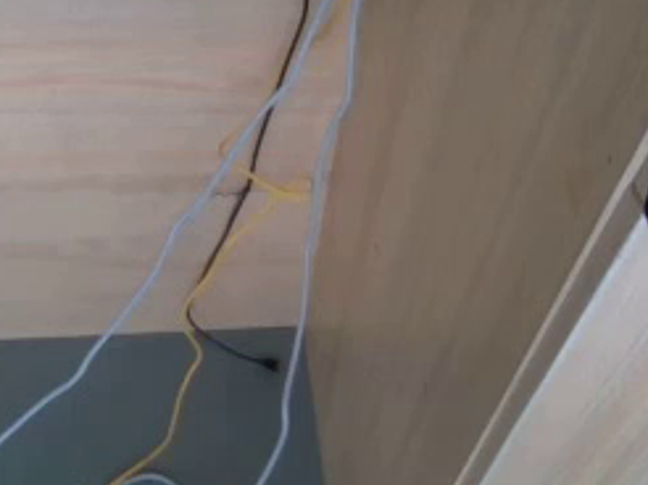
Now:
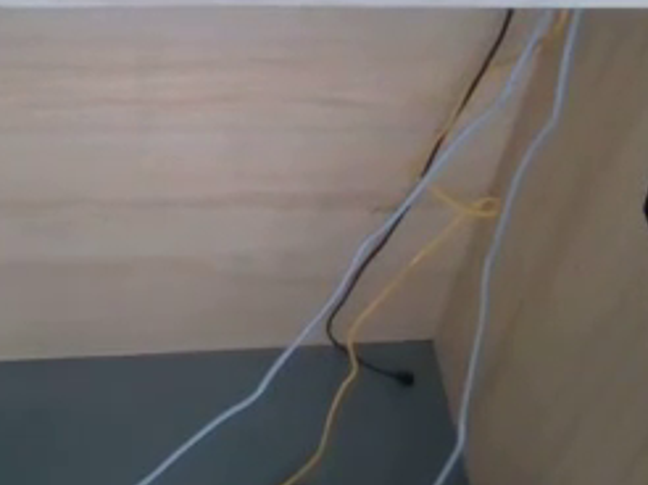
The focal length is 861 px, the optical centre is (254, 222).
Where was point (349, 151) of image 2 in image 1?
[175, 133]
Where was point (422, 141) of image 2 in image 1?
[248, 122]
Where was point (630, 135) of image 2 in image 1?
[399, 112]
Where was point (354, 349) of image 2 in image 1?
[214, 335]
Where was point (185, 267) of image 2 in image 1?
[34, 250]
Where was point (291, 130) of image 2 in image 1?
[111, 111]
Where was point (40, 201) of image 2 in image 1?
out of view
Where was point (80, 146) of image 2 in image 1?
out of view
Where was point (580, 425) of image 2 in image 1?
[378, 406]
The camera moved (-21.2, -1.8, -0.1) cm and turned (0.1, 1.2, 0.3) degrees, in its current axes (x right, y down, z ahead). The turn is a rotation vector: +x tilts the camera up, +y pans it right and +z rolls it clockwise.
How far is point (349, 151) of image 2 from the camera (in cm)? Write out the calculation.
Match in image 1: (175, 133)
Lens distortion: small
Corrected for the turn = (175, 133) rotated by (-0.1, -1.2, -0.3) degrees = (156, 135)
Parallax in x = 156 - 349 = -193 px
Pixels from centre = 156 - 254 = -98 px
Depth = (focal length * move right - pixels from centre * move ahead) / parallax = (861 * (-21.2) - (-98) * (-0.1)) / (-193) = (-18253.2 - 9.8) / (-193) = -18263 / (-193) = 94.6 cm
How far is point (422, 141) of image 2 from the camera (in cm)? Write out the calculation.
Match in image 1: (248, 122)
Lens distortion: small
Corrected for the turn = (248, 122) rotated by (-0.1, -1.2, -0.3) degrees = (229, 124)
Parallax in x = 229 - 422 = -193 px
Pixels from centre = 229 - 254 = -25 px
Depth = (focal length * move right - pixels from centre * move ahead) / parallax = (861 * (-21.2) - (-25) * (-0.1)) / (-193) = (-18253.2 - 2.5) / (-193) = -18255.7 / (-193) = 94.6 cm
